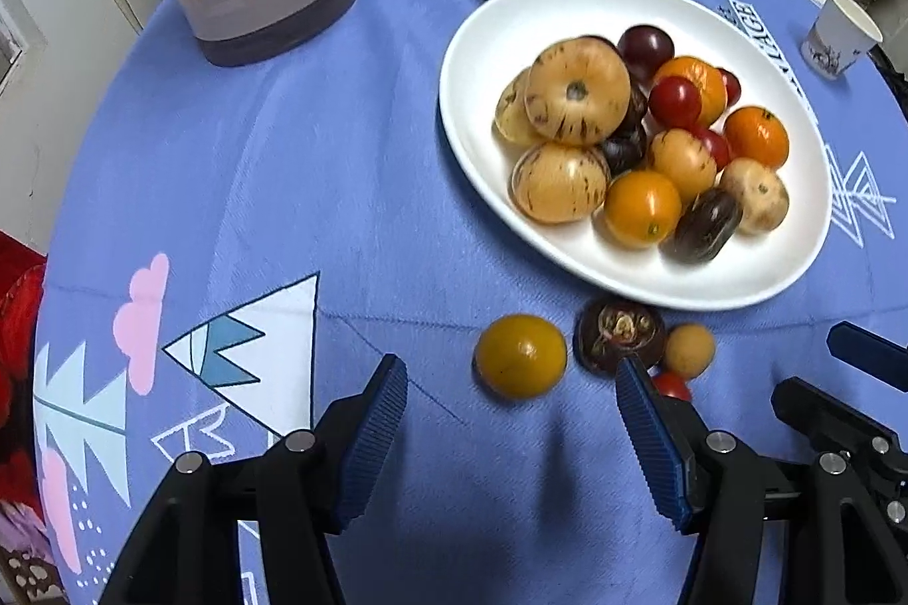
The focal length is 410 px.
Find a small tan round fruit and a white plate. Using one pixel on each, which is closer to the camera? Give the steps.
Small tan round fruit: at (556, 184), depth: about 17.0 cm
White plate: at (519, 22), depth: about 24.4 cm
Depths: 17.0 < 24.4
Answer: small tan round fruit
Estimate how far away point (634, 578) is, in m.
0.15
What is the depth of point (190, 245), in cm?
19.0
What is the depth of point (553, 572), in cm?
15.1
